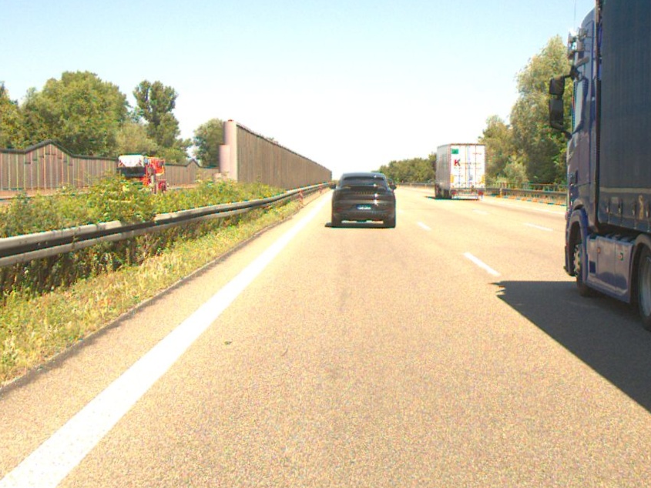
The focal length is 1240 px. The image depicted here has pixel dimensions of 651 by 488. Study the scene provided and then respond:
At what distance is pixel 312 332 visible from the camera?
12441 millimetres

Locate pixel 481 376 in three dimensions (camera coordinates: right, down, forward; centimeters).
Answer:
(122, 98, 969)

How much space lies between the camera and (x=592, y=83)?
1615cm

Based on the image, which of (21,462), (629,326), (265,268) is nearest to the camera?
(21,462)

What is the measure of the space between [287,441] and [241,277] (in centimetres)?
1161

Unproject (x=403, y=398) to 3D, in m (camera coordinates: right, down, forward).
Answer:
(0.55, 1.02, 8.72)

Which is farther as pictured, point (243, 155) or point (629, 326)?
point (243, 155)

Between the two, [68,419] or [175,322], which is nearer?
[68,419]

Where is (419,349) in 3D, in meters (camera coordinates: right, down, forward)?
(0.84, 0.90, 11.13)

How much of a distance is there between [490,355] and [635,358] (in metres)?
1.24

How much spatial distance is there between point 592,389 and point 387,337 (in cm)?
318

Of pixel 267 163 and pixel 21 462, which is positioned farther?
pixel 267 163

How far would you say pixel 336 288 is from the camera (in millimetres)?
17277

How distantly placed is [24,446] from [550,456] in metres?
2.94

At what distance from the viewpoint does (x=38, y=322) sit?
12.6 metres

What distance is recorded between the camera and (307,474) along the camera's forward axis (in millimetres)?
6497

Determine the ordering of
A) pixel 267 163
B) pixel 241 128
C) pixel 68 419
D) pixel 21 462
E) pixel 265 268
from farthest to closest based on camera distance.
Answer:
pixel 267 163
pixel 241 128
pixel 265 268
pixel 68 419
pixel 21 462

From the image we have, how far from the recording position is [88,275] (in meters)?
17.8

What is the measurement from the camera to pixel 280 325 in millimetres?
12912

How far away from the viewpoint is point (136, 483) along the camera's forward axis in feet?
20.7

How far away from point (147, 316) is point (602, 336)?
4.85 metres

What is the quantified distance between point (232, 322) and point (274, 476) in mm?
6932

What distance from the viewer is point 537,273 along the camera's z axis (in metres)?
20.2
